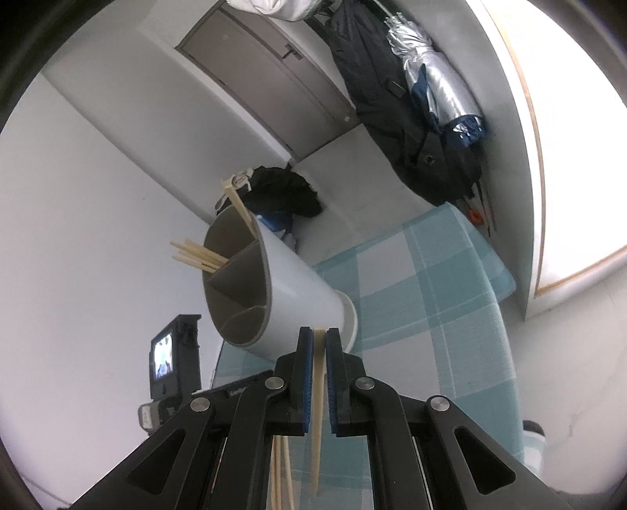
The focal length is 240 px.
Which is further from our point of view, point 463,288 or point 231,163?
point 231,163

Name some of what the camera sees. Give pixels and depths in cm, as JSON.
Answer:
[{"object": "teal checked tablecloth", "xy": [431, 297], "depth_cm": 22.5}, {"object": "white utensil holder", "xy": [297, 290], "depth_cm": 20.6}, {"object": "lit screen", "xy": [163, 356], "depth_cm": 20.6}]

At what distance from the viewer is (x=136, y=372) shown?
75.2 centimetres

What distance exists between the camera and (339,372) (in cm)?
8.3

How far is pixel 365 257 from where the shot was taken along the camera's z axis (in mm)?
323

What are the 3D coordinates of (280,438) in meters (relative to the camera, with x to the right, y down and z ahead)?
(-0.045, 0.191, 0.228)

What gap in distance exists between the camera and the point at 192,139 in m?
1.420

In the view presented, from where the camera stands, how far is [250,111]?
2.005 metres

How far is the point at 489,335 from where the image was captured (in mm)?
162

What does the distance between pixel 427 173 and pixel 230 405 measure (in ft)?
1.350

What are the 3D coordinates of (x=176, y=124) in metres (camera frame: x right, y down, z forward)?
(-1.066, -1.091, 1.311)

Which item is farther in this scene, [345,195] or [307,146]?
[307,146]

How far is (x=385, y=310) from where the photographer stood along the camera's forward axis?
25.4 cm

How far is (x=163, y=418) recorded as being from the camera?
0.464 feet

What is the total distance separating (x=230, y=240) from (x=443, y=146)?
1.141ft

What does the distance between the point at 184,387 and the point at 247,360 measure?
0.187 m

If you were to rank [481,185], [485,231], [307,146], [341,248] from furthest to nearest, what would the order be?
1. [307,146]
2. [341,248]
3. [485,231]
4. [481,185]

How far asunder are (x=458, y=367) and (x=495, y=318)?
0.172ft
